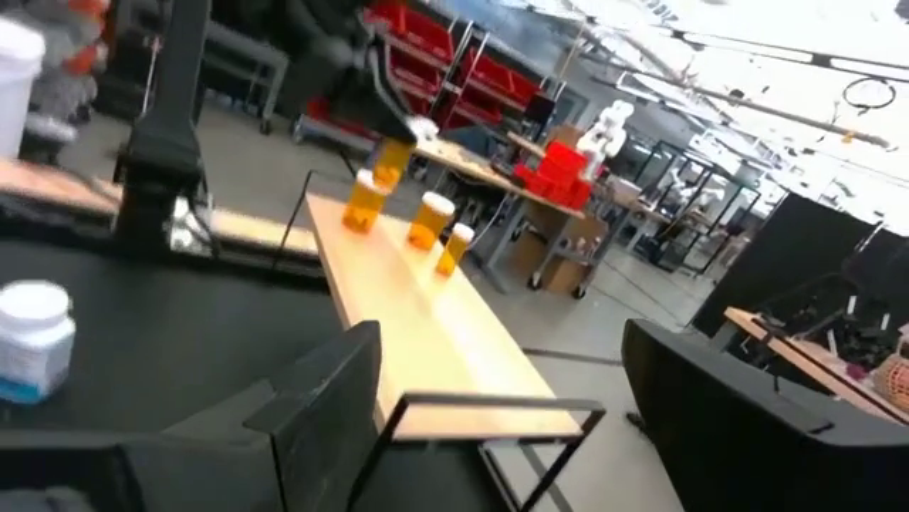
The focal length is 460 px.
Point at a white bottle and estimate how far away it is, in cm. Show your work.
Location: (36, 322)
Edge pixels: (37, 280), (37, 401)
Size in pixels = 401 - 280 = 121 px
Physical size ≈ 9.6 cm
Depth = focal length · physical size / size in pixels = 460 · 9.6 / 121 = 36.5 cm
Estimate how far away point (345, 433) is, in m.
0.08
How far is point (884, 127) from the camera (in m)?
4.20
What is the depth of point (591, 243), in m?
3.90
